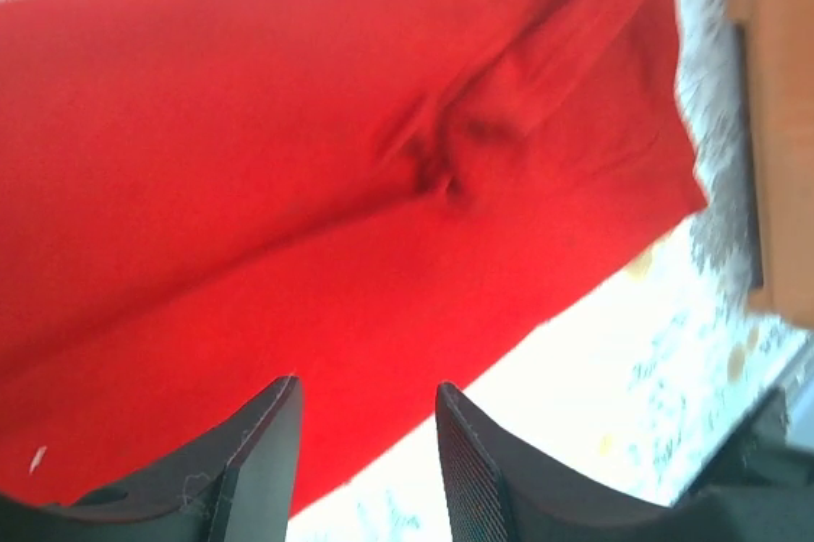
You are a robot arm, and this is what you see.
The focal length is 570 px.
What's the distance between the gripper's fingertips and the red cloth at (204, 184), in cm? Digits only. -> 11.4
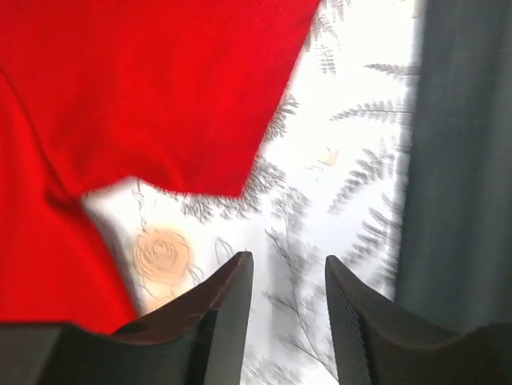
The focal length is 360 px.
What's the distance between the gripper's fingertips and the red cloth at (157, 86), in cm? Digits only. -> 8.8
